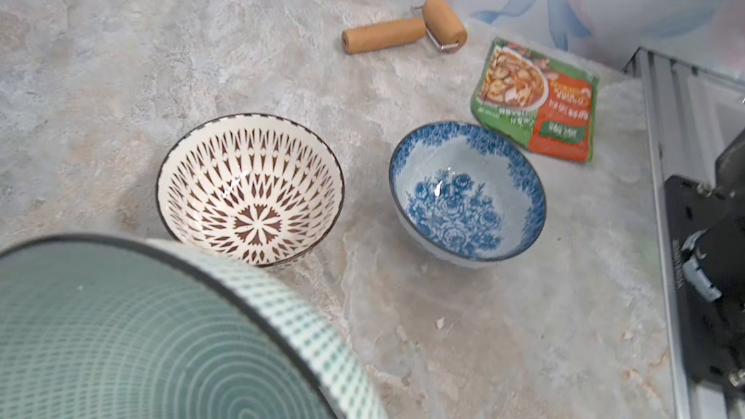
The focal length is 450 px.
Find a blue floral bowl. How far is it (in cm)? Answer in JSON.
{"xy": [468, 196], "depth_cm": 37.1}
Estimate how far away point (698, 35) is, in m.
0.548
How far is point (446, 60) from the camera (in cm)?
48.2
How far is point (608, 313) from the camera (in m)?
0.355
